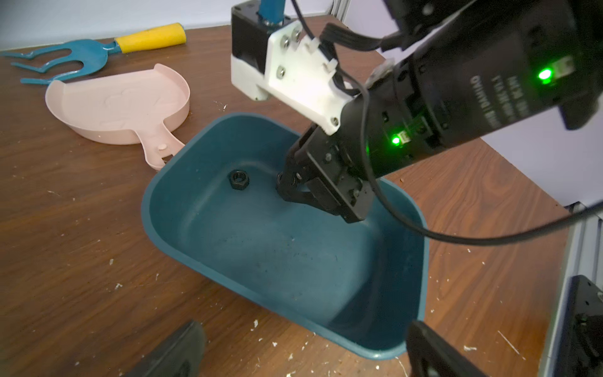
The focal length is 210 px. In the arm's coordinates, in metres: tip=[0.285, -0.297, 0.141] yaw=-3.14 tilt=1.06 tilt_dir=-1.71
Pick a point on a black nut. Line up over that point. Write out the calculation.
Black nut: pixel (239, 178)
Going straight down, the gripper lands at: (270, 340)
Gap right in the picture ≈ -0.052 m
Gap up in the picture ≈ 0.158 m
Picture right, in the arm's axes = (cos(yaw), sin(yaw)) = (cos(-3.14), sin(-3.14)) = (-1.000, -0.002)
Picture up, in the arm's axes = (-sin(yaw), cos(yaw)) = (0.002, -1.000)
Move = gap right × picture right + gap up × picture up = -0.052 × (-1.000, -0.002) + 0.158 × (0.002, -1.000) = (0.052, -0.158) m
Goal = tip + move = (0.285, -0.297) + (0.052, -0.158) = (0.337, -0.455) m
Distance to move = √(0.052² + (-0.158)²) = 0.166 m
Already lined up (within 0.02 m)? 0.166 ≥ 0.02, so no
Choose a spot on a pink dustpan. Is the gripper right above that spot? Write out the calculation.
Pink dustpan: pixel (130, 107)
Going straight down, the gripper lands at: (270, 340)
Gap right in the picture ≈ -0.204 m
Gap up in the picture ≈ 0.243 m
Picture right, in the arm's axes = (cos(yaw), sin(yaw)) = (cos(-3.14), sin(-3.14)) = (-1.000, -0.002)
Picture up, in the arm's axes = (-sin(yaw), cos(yaw)) = (0.002, -1.000)
Move = gap right × picture right + gap up × picture up = -0.204 × (-1.000, -0.002) + 0.243 × (0.002, -1.000) = (0.204, -0.243) m
Goal = tip + move = (0.285, -0.297) + (0.204, -0.243) = (0.489, -0.540) m
Distance to move = √(0.204² + (-0.243)²) = 0.317 m
Lined up (within 0.02 m)? 0.317 ≥ 0.02, so no
